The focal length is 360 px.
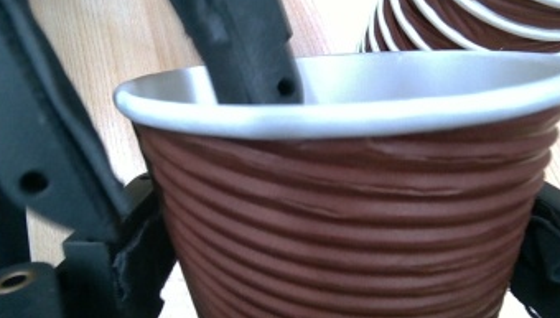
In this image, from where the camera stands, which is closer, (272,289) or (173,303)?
(272,289)

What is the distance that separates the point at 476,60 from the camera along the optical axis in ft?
0.277

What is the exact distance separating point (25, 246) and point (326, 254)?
0.208 meters

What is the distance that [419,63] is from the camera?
0.093m

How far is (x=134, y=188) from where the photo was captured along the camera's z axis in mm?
82

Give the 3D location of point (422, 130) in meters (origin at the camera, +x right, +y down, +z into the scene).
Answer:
(0.017, -0.003, 0.042)

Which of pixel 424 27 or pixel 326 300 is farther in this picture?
pixel 424 27

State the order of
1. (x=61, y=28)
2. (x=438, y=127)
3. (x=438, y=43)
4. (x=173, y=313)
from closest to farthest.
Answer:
(x=438, y=127)
(x=438, y=43)
(x=173, y=313)
(x=61, y=28)

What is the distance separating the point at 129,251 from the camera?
6.6 cm

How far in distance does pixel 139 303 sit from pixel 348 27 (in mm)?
220

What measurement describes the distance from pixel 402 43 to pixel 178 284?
0.524ft

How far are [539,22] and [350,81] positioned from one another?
2.82 inches

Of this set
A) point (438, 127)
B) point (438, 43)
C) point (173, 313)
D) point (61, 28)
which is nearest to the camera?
point (438, 127)

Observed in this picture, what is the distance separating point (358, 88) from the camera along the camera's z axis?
10.3 cm

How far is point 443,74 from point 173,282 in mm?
160

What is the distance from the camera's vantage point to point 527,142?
4.9 cm

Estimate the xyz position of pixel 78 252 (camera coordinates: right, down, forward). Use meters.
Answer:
(-0.034, 0.016, 0.062)

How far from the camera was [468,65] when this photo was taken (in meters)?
0.086

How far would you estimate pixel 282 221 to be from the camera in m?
0.050

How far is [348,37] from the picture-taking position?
0.237 m

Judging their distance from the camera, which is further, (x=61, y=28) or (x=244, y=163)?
(x=61, y=28)

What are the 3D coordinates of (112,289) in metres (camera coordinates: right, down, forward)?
(-0.029, 0.023, 0.064)

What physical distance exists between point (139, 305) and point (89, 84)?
0.617 ft
